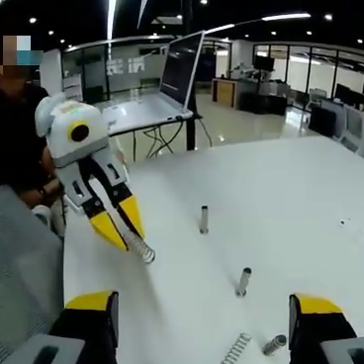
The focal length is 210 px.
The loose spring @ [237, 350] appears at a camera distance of 0.2m.
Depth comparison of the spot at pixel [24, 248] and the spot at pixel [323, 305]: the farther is the spot at pixel [24, 248].
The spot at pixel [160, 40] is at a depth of 5.0m.
